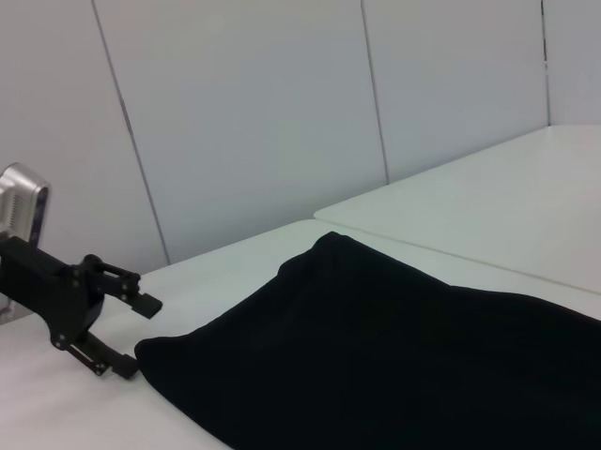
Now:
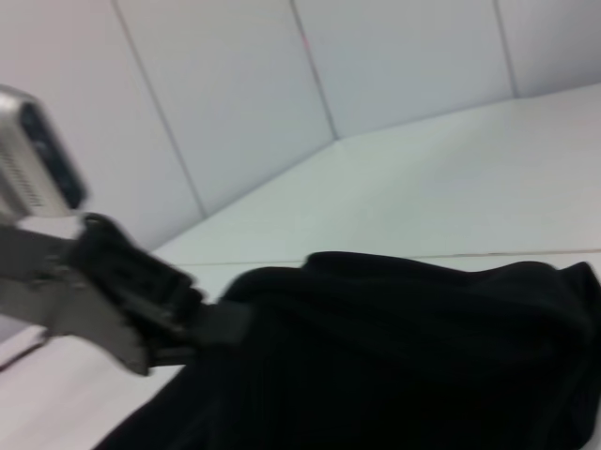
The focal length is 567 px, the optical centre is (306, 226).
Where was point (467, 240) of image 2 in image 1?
out of view
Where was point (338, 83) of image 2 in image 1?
[569, 63]
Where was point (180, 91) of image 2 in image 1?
[395, 47]
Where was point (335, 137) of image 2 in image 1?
[548, 121]
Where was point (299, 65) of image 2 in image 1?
[528, 35]
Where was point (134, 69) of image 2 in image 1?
[355, 18]
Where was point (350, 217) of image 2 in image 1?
[560, 229]
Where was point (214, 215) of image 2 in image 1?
[397, 182]
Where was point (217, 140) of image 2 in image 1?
[419, 104]
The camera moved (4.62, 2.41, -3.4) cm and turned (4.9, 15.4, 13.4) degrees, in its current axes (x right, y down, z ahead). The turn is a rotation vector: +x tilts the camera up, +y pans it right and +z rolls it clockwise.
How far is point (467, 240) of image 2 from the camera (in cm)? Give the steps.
Match in image 1: out of view, so can't triangulate
Estimated depth ≈ 51.2 cm
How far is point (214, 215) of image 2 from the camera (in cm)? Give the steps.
Match in image 1: (397, 182)
Lens distortion: small
Corrected for the turn = (397, 182) rotated by (-4.9, -15.4, -13.4) degrees = (238, 229)
Shift in x = 238 − 214 = 24 px
Pixels from centre = 238 − 306 = -68 px
Depth = (focal length × move right − pixels from centre × move ahead) ÷ shift = (567 × 4.62 − (-68) × (-3.4)) ÷ 24 = (2619.54 − 231.2) ÷ 24 = 2388.34 ÷ 24 = 99.5 cm
